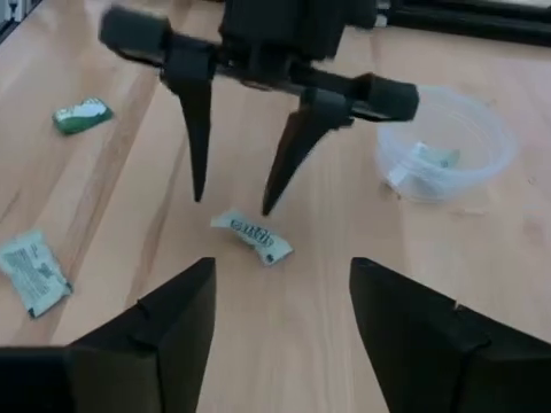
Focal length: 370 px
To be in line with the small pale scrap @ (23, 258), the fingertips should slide 0.16 m left.
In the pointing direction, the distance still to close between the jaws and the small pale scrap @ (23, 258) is 0.13 m.
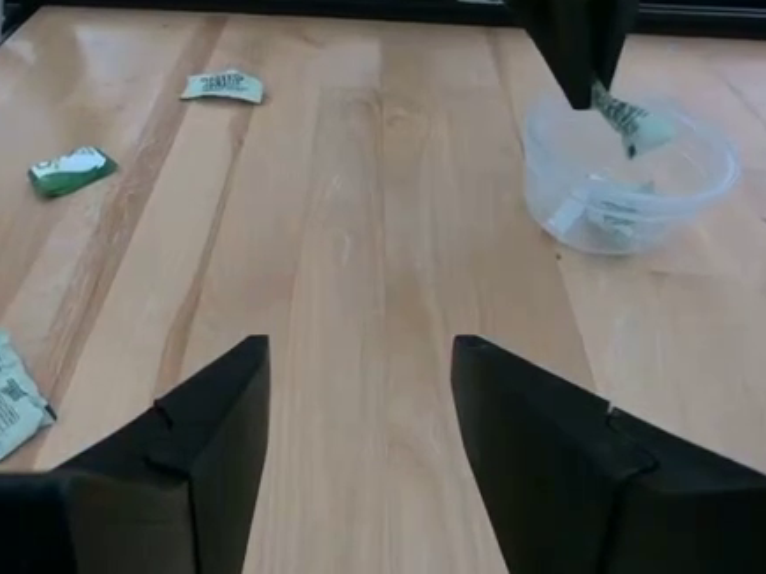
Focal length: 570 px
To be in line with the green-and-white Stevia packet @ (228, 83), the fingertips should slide 0.07 m left.
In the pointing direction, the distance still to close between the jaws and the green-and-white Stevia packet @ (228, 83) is 0.35 m.
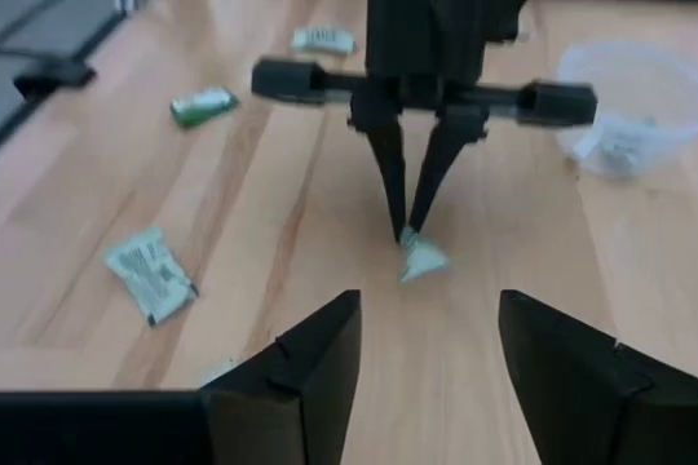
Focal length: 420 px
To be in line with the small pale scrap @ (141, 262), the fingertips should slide 0.15 m left.
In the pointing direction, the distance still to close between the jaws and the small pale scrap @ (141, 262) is 0.12 m.
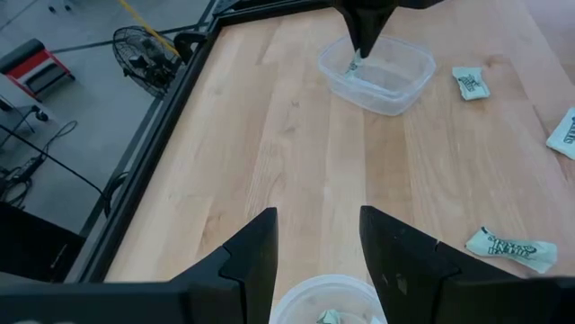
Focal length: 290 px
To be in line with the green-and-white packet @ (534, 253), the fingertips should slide 0.19 m right.
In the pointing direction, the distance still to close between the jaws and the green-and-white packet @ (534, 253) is 0.10 m.
